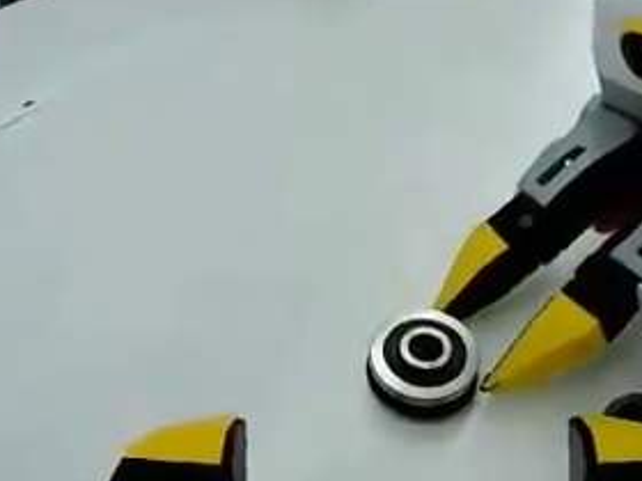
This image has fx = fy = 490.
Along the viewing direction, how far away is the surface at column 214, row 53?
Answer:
Looks like 445 millimeters.
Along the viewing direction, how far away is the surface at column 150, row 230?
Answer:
Looks like 259 millimeters.
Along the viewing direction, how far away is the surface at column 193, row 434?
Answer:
Looks like 104 millimeters.
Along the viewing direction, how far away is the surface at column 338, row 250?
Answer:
Looks like 242 millimeters.
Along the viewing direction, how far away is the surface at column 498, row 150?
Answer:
Looks like 304 millimeters.
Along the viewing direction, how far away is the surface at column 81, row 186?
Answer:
Looks like 292 millimeters.
